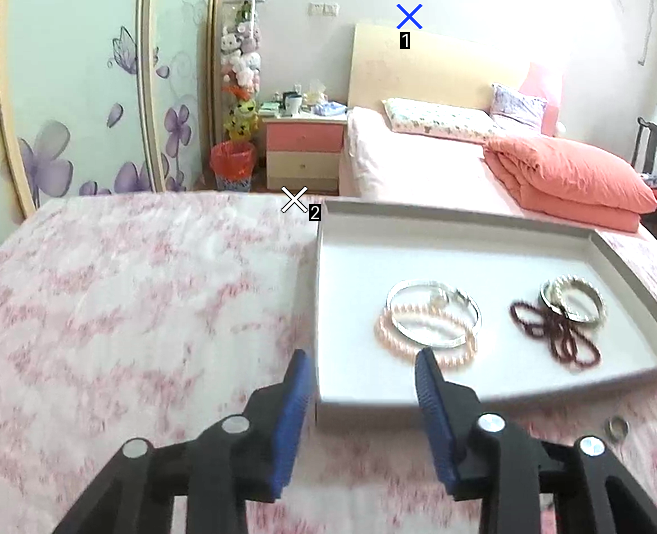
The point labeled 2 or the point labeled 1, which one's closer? The point labeled 2.
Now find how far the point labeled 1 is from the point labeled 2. ~200.6 centimetres.
